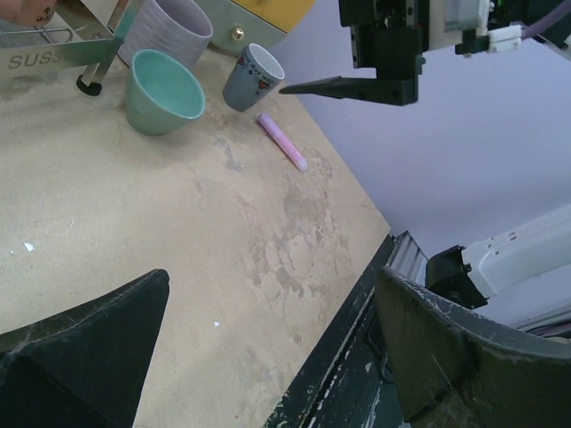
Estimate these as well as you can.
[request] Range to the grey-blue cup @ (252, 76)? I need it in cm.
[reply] 50.3 centimetres.
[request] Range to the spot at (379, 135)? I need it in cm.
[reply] 75.7 centimetres.
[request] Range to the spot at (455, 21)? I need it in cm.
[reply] 23.1 centimetres.
